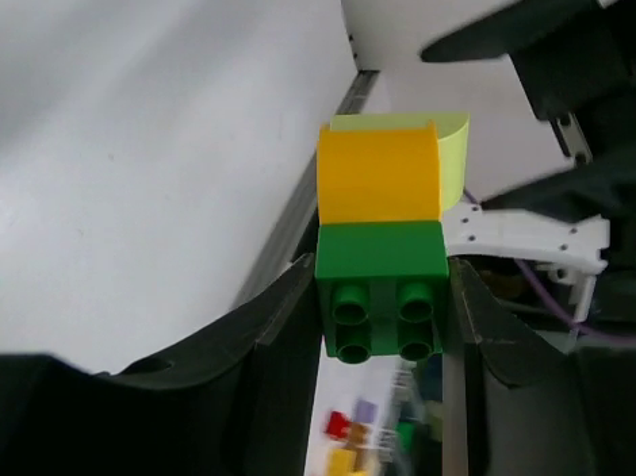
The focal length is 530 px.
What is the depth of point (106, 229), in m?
0.362
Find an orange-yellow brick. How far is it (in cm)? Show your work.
Pixel: (378, 177)
Endpoints: (318, 175), (439, 171)
Size in pixels = √((439 − 318)² + (175 − 171)²) = 121 px
True size ≈ 3.2 cm
Depth = focal length × true size ÷ size in pixels = 530 × 3.2 ÷ 121 = 14.0 cm
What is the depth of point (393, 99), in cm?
87.7
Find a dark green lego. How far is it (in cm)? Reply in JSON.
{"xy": [382, 273], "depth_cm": 12.5}
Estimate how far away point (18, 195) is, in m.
0.302
